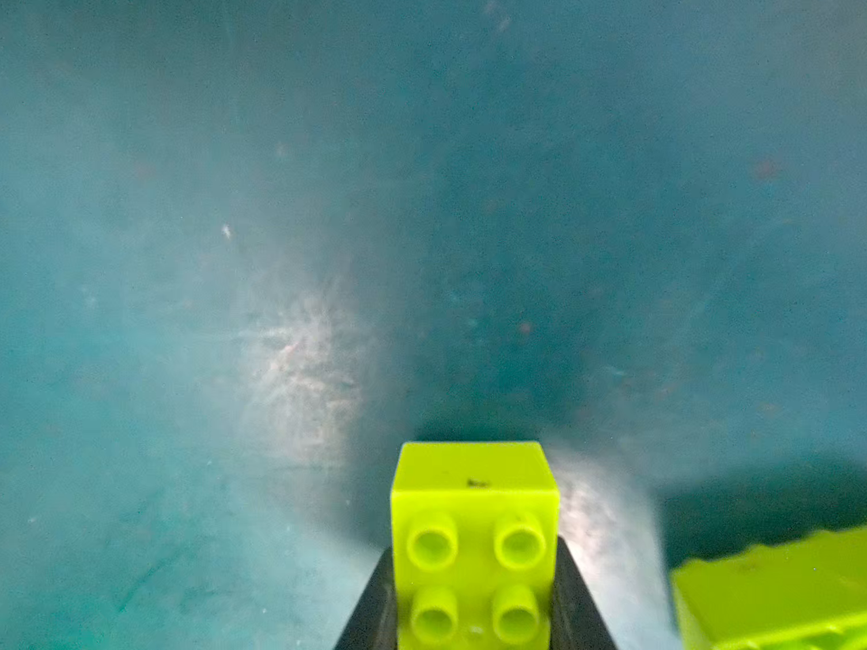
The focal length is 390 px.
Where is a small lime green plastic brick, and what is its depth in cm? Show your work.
Pixel: (475, 495)
Edges: (393, 545), (556, 545)
Size in the image = 556 - 393 = 163 px
Actual size ≈ 3.2 cm
Depth = focal length × actual size / size in the image = 390 × 3.2 / 163 = 7.7 cm
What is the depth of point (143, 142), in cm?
7.9
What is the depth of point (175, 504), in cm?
9.9
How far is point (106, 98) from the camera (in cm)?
7.7
